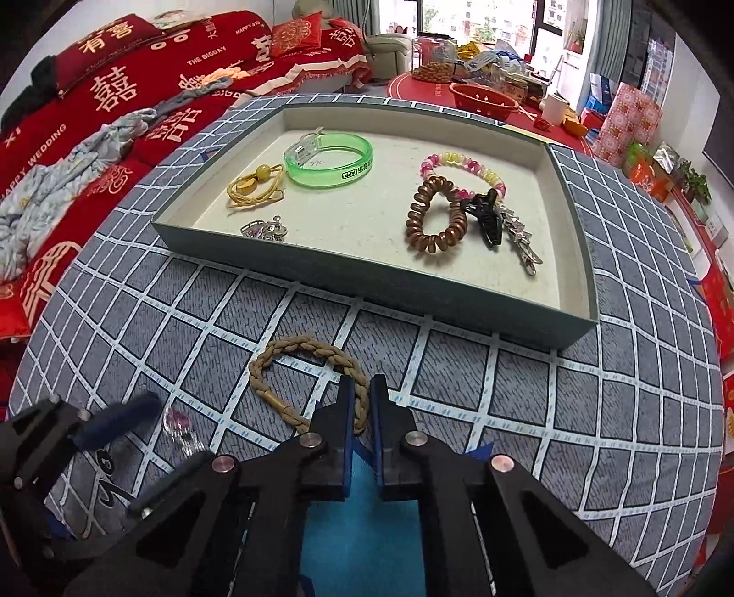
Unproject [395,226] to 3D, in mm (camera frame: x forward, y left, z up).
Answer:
(176, -23, 56)

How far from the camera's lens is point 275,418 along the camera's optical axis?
0.124 m

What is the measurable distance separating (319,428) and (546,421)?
4.41 inches

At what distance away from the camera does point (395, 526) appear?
0.317 feet

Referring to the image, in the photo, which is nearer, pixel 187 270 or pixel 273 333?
pixel 273 333

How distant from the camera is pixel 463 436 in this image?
0.115m

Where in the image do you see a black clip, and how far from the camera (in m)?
[489,216], 0.160 m

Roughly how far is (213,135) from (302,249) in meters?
0.342

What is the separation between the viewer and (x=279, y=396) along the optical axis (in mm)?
129

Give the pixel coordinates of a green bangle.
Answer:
[328,158]

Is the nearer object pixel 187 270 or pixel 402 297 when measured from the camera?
pixel 402 297

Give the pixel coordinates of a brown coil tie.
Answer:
(434, 216)

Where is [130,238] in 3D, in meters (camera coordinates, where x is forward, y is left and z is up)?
(0.206, 0.228, 0.076)

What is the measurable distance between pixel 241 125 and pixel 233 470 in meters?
0.422

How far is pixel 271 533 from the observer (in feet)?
0.146

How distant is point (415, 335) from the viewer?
14.1 centimetres

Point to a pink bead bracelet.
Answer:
(464,172)

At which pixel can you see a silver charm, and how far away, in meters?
[264, 229], 0.177 meters

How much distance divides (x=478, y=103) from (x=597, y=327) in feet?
1.924

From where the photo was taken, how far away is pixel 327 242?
0.173 meters

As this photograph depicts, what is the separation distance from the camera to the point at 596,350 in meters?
0.127

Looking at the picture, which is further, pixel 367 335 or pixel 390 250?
pixel 390 250

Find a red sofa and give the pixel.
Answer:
(92, 105)
